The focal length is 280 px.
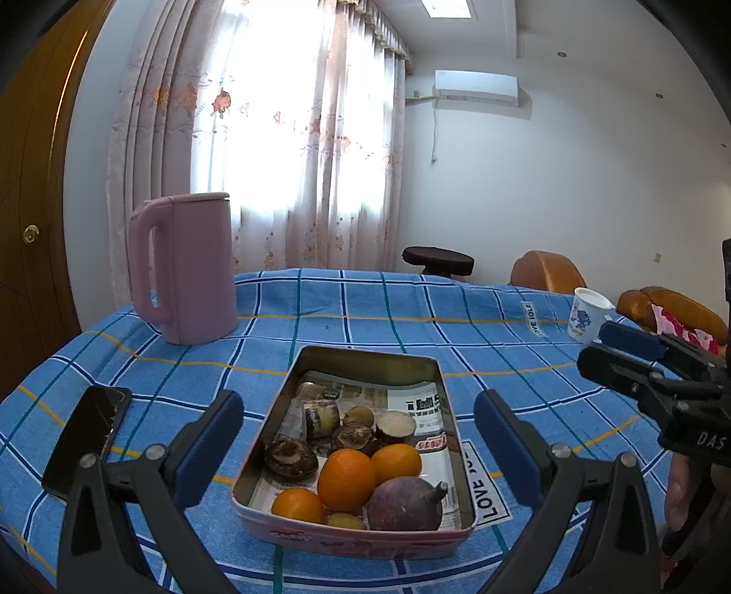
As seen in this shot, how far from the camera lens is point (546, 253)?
140.7cm

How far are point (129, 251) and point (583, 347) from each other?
77.7 cm

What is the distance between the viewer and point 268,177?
1150 millimetres

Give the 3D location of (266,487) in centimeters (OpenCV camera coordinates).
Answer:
(-6.9, 13.3, 17.5)

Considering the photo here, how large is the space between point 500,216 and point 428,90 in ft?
4.800

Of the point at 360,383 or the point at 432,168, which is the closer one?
the point at 360,383

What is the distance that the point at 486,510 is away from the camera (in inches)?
6.30

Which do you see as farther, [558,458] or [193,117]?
[193,117]

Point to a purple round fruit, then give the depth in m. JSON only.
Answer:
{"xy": [405, 503], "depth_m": 0.128}

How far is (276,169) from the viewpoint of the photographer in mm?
1170

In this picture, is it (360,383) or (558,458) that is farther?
(360,383)

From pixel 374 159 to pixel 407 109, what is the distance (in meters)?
0.916

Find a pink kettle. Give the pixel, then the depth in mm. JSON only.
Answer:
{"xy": [188, 270], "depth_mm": 326}

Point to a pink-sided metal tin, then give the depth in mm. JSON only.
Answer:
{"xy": [366, 354], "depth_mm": 296}

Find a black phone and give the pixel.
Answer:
(87, 441)

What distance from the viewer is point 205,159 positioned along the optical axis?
2.719ft

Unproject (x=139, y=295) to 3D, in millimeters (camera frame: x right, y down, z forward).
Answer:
(-269, -21, 267)

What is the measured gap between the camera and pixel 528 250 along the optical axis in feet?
7.213

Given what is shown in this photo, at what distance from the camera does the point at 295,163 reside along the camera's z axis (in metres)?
1.272

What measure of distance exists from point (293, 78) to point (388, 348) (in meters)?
1.413

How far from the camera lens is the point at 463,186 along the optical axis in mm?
2303
